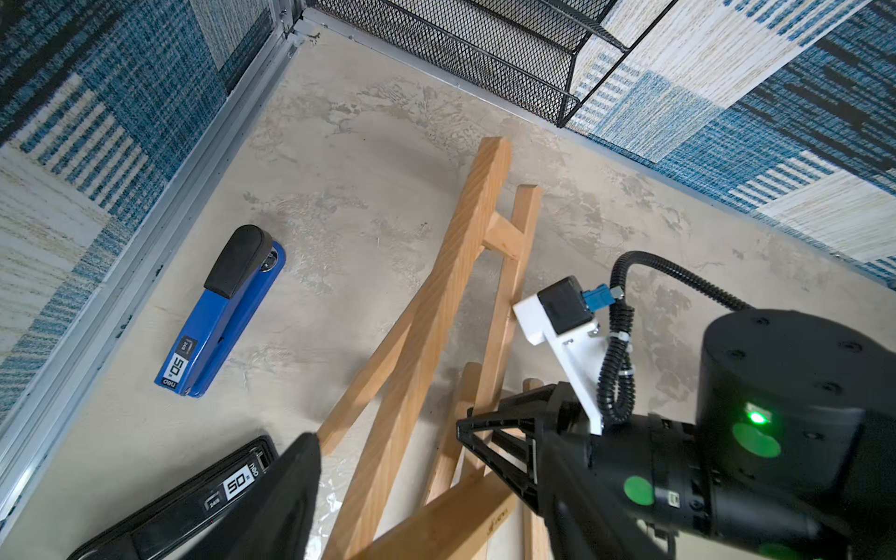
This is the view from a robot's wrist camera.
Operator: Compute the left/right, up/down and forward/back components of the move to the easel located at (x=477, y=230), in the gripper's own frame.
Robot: right by 2.5 cm, then up by 2.7 cm, then forward by 10.7 cm
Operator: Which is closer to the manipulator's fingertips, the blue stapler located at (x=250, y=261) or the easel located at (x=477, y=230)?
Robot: easel
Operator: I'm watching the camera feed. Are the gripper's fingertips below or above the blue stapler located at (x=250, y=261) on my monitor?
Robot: below
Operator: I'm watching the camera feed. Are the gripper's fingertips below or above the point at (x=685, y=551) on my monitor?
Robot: above
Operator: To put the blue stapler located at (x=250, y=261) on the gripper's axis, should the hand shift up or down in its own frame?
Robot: down
